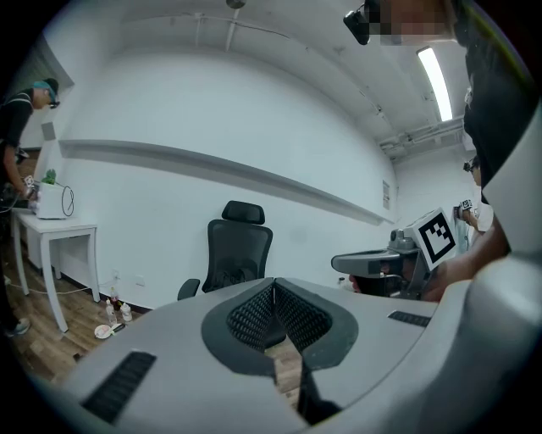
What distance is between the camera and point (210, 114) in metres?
0.80

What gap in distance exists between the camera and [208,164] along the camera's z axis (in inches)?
37.11

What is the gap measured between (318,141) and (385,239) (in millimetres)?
2504

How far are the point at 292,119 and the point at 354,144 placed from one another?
1.09 meters

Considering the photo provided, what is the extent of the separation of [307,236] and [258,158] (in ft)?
2.94

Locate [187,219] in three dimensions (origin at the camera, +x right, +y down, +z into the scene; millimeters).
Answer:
(-642, 18, 872)

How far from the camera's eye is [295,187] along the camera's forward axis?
1.28 metres

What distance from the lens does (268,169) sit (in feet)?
3.27

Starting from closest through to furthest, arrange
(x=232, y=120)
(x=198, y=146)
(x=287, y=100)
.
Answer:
(x=198, y=146) → (x=232, y=120) → (x=287, y=100)

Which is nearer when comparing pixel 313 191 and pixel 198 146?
pixel 198 146

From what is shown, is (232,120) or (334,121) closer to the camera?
(232,120)

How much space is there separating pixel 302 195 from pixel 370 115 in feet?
6.39

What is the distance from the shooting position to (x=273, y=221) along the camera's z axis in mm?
1160

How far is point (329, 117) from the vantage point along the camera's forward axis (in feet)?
4.45

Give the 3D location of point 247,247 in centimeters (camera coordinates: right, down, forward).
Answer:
(-18.6, 24.0, 95.7)

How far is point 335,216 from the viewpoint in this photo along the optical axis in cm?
150.6

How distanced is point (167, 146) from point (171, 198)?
38.9 centimetres

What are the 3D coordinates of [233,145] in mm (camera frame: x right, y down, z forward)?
(-296, -549, 886)

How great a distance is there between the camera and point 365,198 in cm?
156.2

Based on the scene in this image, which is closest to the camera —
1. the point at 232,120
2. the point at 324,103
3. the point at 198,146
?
the point at 198,146

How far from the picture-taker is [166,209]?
31.71 inches

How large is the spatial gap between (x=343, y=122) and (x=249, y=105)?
1421 mm

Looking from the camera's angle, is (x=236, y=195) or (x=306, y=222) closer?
(x=236, y=195)
